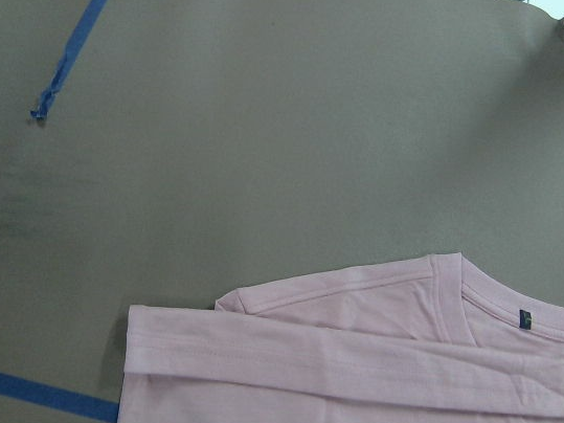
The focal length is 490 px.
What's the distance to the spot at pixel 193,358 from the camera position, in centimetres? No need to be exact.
27

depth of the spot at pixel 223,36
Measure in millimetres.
354

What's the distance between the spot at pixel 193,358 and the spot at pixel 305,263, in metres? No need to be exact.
0.09

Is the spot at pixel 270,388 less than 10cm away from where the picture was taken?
No.

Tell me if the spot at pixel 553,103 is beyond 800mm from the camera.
No.

